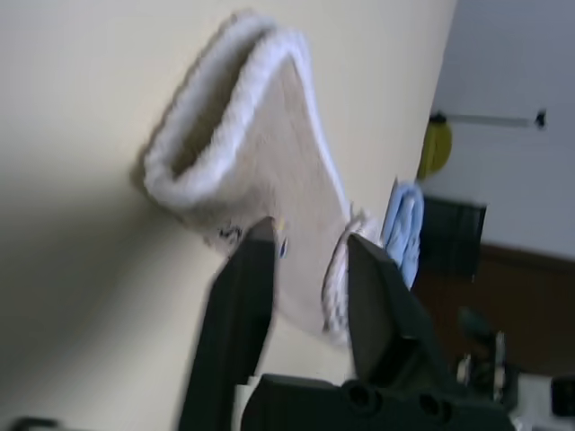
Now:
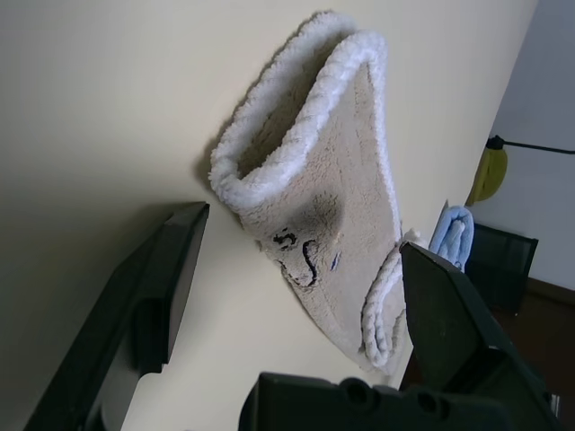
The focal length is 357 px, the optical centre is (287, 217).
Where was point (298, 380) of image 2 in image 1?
on the gripper
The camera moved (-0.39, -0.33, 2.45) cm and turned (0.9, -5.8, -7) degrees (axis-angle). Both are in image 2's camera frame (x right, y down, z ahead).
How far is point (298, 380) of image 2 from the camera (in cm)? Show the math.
In image 1: it moves with the camera, so can't triangulate
Depth by eye ≈ 6.2 cm
